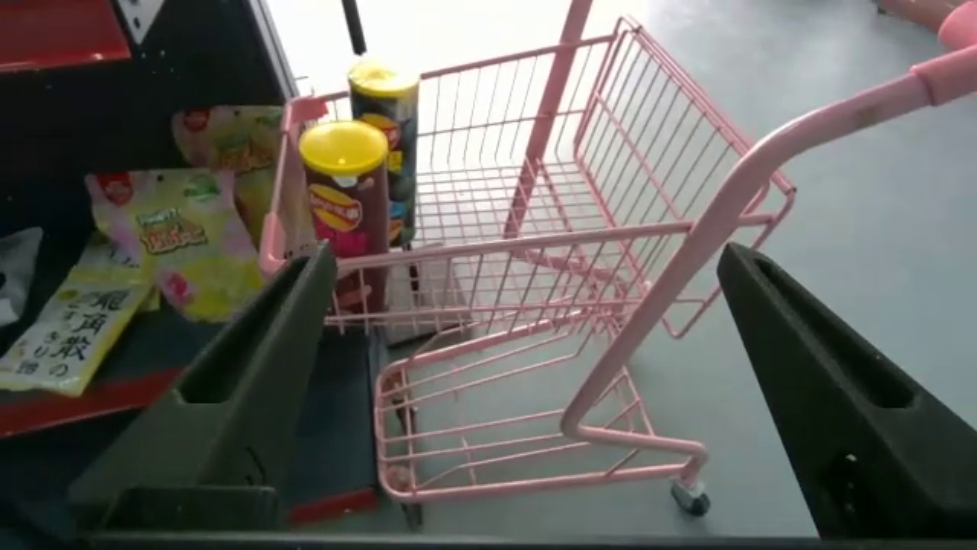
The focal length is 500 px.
For a 11 cm opening, is the yellow lid at (341, 145) narrow enough?
(a) Yes (b) No
a
How far does the camera sit from the pink cart?
(a) 42.0 cm (b) 131.6 cm (c) 74.3 cm (d) 23.7 cm
c
So how far is the can at (385, 89) from the yellow lid at (341, 145)?
(a) 21.6 cm (b) 10.9 cm
b
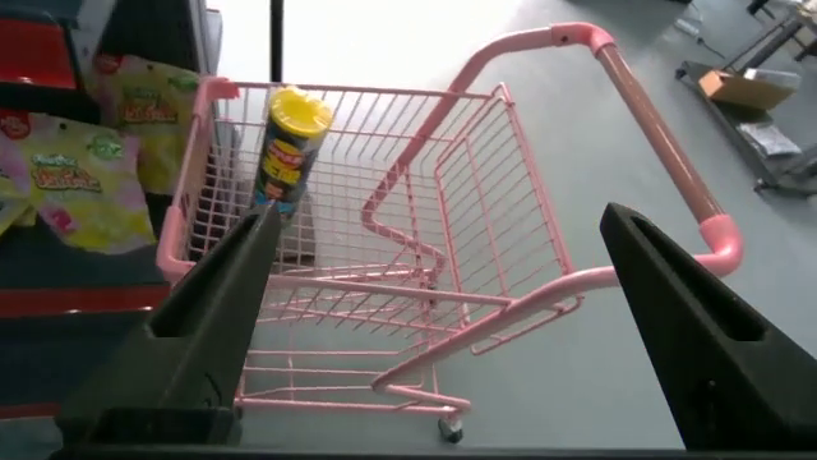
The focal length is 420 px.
How far does the camera sit from the yellow lid?
(a) 32.4 cm (b) 66.8 cm (c) 46.5 cm
c
